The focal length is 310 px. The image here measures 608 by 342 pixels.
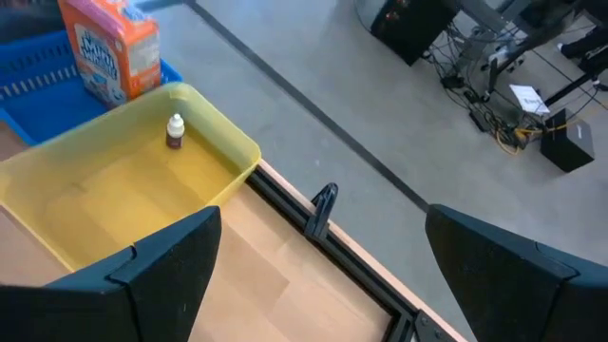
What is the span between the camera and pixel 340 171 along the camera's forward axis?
1.562m

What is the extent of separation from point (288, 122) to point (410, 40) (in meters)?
1.338

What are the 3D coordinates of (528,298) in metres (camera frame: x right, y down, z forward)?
(0.049, 0.028, 0.066)

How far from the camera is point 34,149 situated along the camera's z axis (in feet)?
0.772

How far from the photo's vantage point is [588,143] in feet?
7.968

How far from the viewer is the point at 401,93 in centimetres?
214.6

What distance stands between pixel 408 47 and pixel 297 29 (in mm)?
877

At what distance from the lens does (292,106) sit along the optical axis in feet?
5.528

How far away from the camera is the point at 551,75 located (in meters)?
3.299

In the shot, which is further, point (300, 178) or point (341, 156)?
point (341, 156)

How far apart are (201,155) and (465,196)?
182.7cm

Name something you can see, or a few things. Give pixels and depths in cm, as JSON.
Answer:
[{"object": "small bottle", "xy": [175, 132], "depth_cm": 32.8}, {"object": "yellow bin", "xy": [57, 180], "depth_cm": 27.1}]

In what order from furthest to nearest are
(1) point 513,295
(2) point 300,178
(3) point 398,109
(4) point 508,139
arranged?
(4) point 508,139 → (3) point 398,109 → (2) point 300,178 → (1) point 513,295

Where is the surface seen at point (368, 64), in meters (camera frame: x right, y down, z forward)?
(0.476, -0.747, 2.192)

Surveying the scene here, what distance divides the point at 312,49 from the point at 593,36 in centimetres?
331.3

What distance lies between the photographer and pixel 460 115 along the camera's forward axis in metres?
2.281

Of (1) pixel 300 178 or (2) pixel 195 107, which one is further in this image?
(1) pixel 300 178

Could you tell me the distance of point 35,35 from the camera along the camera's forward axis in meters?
0.300
